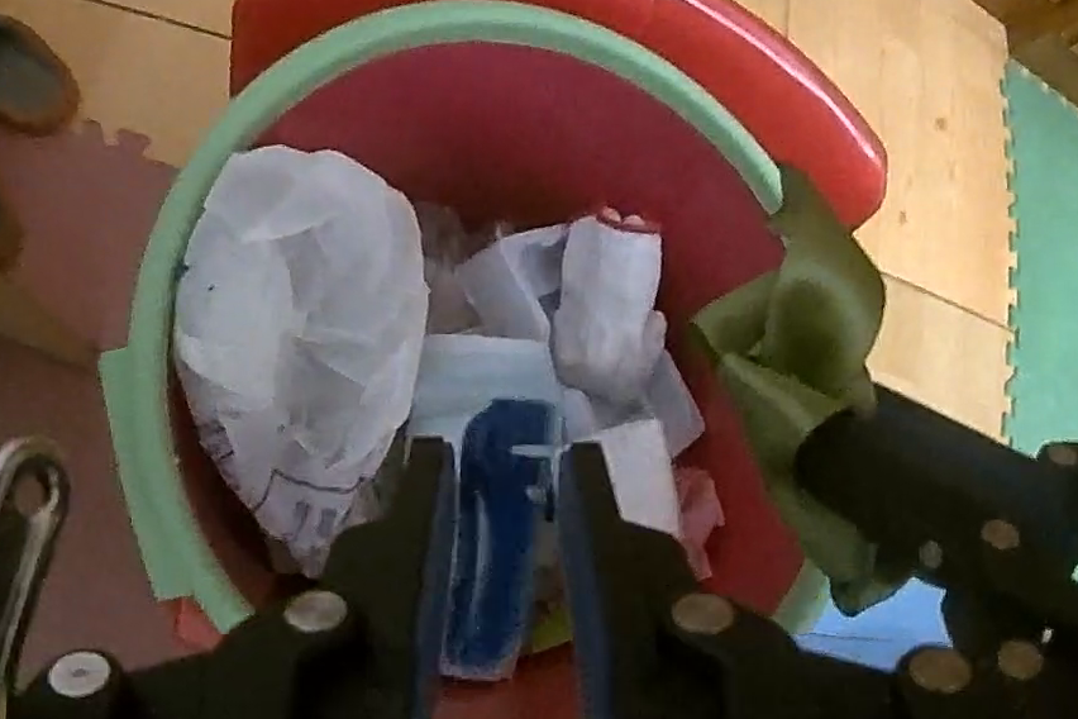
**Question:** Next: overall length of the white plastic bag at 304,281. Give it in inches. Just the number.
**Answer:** 4.5

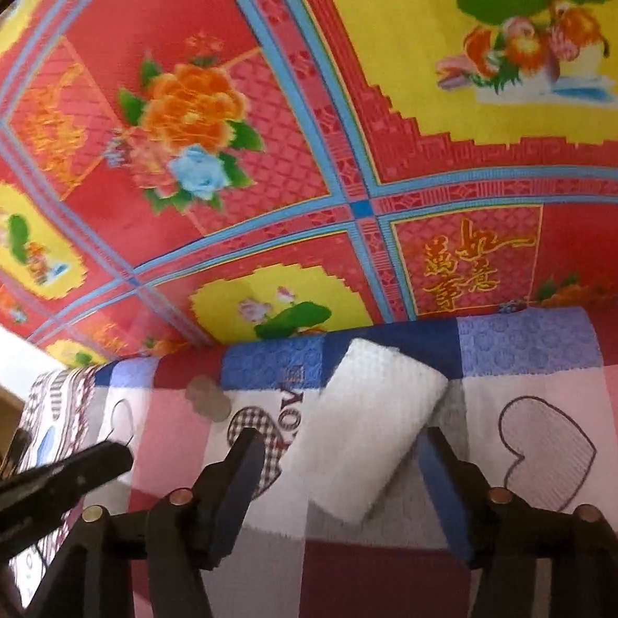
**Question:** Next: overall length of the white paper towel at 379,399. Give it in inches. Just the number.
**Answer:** 3.1

